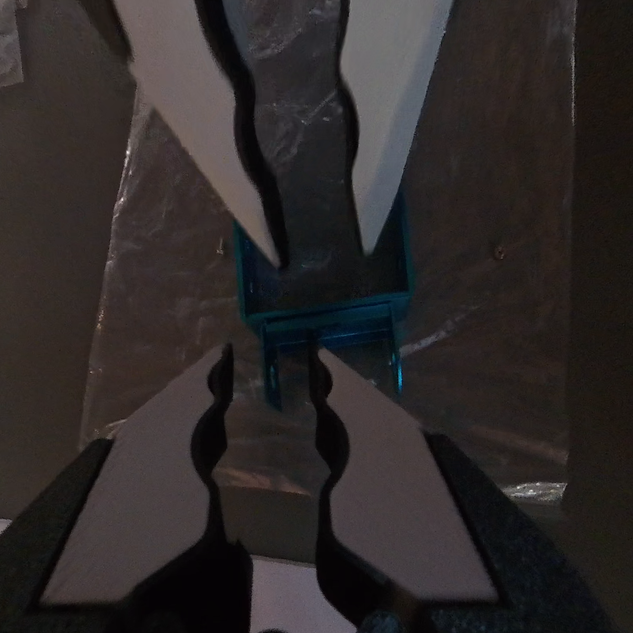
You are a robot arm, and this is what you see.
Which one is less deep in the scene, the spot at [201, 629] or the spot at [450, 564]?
The spot at [450, 564]
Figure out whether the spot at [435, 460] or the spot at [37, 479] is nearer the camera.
The spot at [435, 460]
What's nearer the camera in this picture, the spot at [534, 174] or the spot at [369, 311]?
The spot at [369, 311]
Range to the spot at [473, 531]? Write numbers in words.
Seventy millimetres
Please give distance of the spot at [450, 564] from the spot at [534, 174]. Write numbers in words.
One hundred fifty-one millimetres
